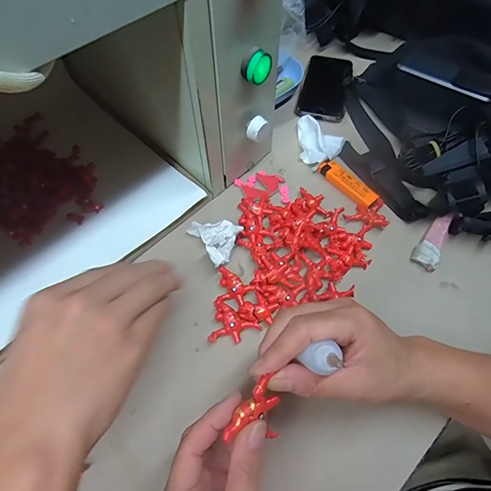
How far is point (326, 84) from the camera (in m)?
0.50
